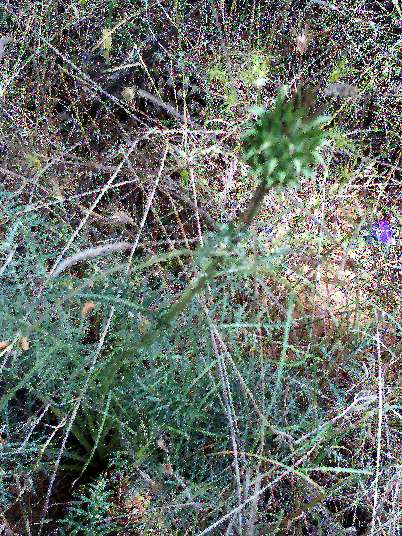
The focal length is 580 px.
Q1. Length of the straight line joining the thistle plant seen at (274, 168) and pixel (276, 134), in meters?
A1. Straight-line distance, the thistle plant seen at (274, 168) to pixel (276, 134): 0.020 meters.

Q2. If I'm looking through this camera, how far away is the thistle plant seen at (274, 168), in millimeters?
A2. The distance from the camera to the thistle plant seen at (274, 168) is 352 millimeters.

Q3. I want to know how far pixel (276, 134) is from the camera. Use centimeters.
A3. Pixel (276, 134) sits 34.8 centimeters from the camera.

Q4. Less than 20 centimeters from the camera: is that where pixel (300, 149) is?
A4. No

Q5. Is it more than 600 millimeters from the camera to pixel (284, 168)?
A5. No

